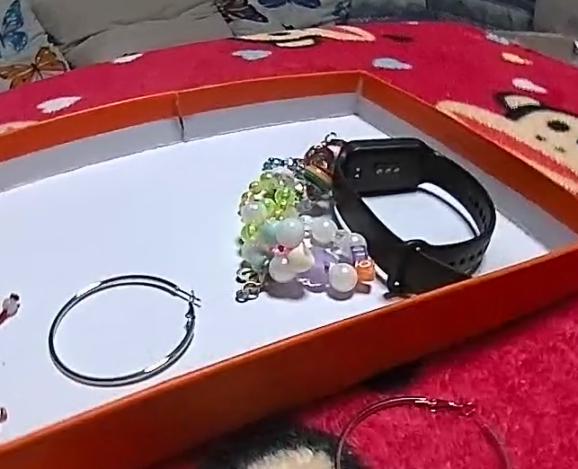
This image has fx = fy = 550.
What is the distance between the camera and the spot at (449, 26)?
61.1 cm

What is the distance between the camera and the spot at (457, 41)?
54.0 cm

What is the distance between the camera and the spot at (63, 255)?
20.6 cm

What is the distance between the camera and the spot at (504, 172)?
24.7 cm

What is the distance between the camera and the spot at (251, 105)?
30.3 cm

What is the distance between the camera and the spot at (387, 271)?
19.1 cm

